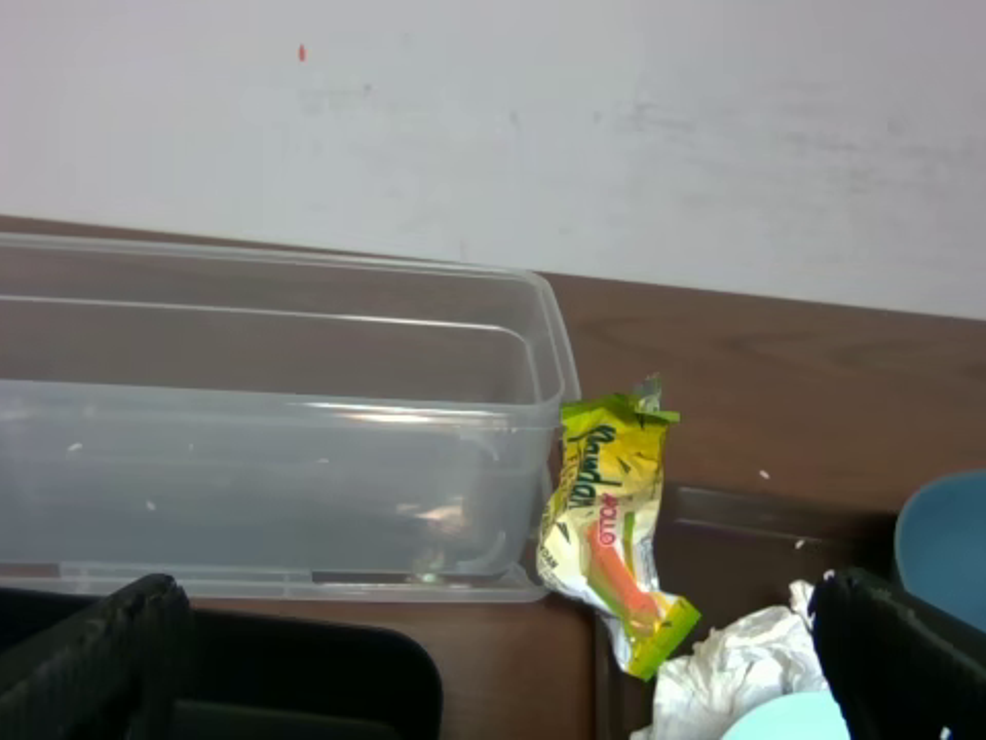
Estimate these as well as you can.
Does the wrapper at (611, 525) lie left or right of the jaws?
Right, as far as I can tell.
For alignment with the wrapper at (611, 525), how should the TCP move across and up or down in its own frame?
Go 4.5 centimetres right and 10.0 centimetres down.
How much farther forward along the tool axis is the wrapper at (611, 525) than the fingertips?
Looks like 14.1 centimetres.
